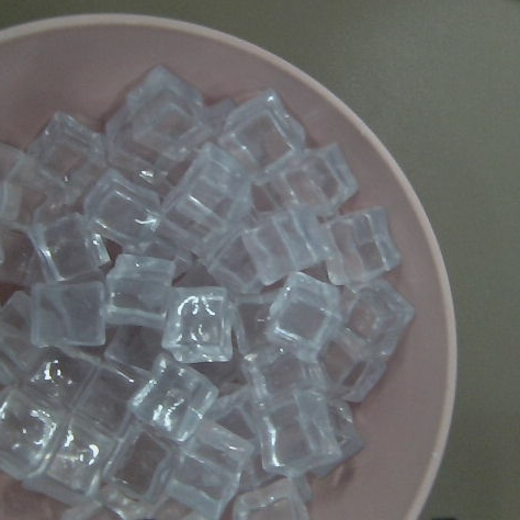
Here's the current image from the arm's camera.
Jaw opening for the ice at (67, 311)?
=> Around 2.5 centimeters
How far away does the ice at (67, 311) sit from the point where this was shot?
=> Around 18.7 centimeters
